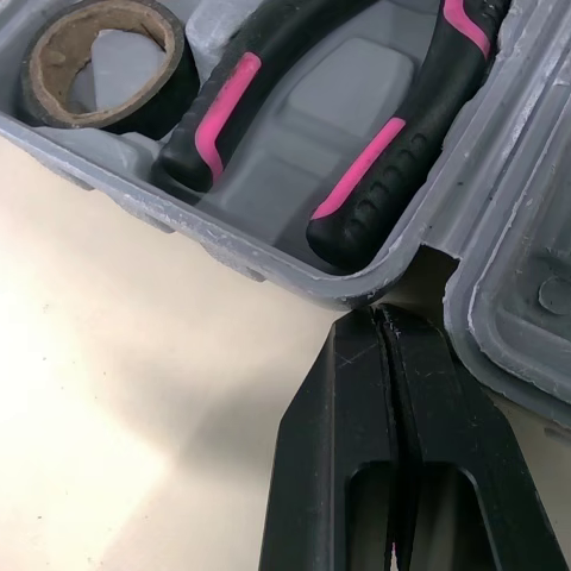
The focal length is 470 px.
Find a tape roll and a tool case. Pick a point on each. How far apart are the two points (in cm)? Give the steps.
Tape roll: at (58, 54), depth ≈ 11.3 cm
Tool case: at (565, 195), depth ≈ 9.7 cm
Difference in the image plane ≈ 12.2 cm
Depth difference = 11.3 - 9.7 = 1.6 cm
Distance = √(difference in the image plane² + depth difference²) = √(12.2² + 1.6²) = 12.3 cm
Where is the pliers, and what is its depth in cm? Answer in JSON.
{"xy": [351, 225], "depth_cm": 8.5}
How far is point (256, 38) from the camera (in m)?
0.10
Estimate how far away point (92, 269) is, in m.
0.11
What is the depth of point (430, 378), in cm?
6.8
